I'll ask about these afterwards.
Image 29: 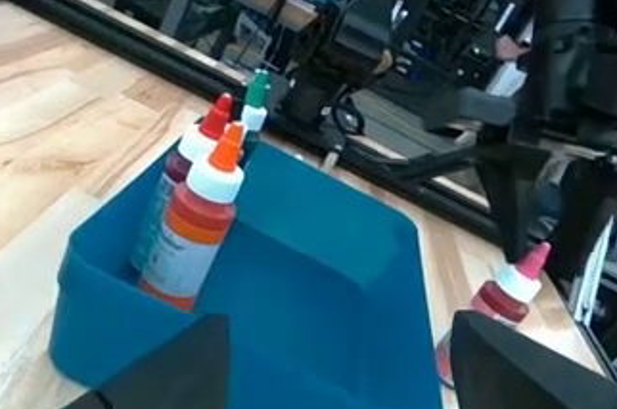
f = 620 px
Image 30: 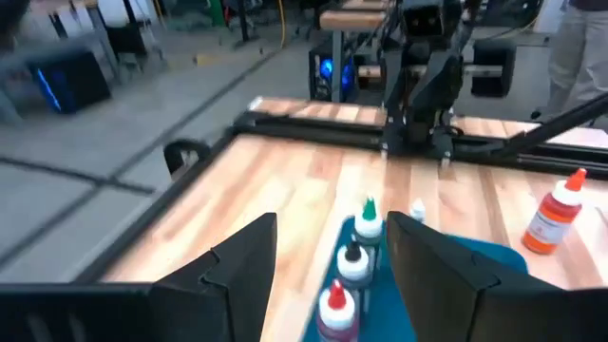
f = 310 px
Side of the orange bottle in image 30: right.
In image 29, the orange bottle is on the left.
